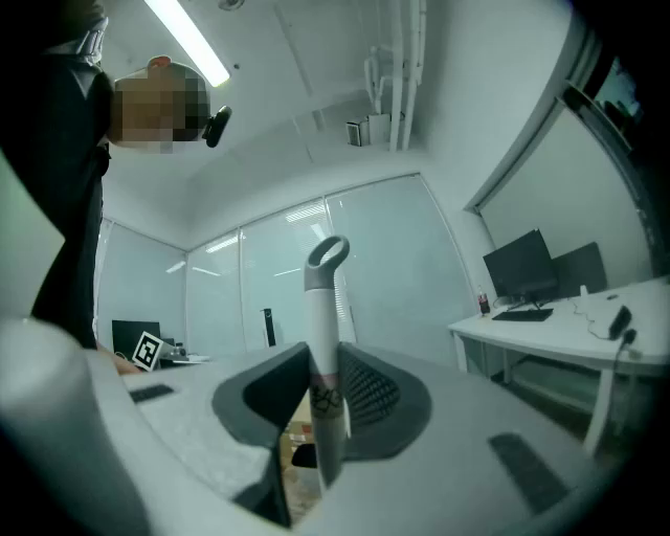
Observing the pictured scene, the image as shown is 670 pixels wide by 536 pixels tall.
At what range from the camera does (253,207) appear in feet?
5.858

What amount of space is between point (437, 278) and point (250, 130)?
110.08 inches

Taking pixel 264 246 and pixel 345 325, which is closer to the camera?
pixel 345 325

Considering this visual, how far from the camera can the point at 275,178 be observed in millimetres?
1820

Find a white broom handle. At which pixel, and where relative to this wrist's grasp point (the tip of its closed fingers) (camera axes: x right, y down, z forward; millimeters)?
(322, 297), offset (2, -36, -17)

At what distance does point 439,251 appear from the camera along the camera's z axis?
1.290 meters

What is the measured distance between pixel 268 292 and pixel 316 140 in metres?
2.082

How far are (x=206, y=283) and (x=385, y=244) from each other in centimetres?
214.7

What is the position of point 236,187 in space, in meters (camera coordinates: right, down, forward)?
(-1.378, -1.160, 1.928)

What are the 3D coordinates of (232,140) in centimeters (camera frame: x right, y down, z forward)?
(-136.3, -176.0, 161.2)

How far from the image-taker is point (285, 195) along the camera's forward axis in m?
1.731

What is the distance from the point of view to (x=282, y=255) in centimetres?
158.1

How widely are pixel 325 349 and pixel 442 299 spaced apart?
1488mm

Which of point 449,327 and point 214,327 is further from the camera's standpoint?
point 214,327

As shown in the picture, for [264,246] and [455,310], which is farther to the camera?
[264,246]

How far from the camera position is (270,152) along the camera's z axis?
1942mm

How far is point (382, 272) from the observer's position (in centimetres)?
136.0

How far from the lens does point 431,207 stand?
1384 mm
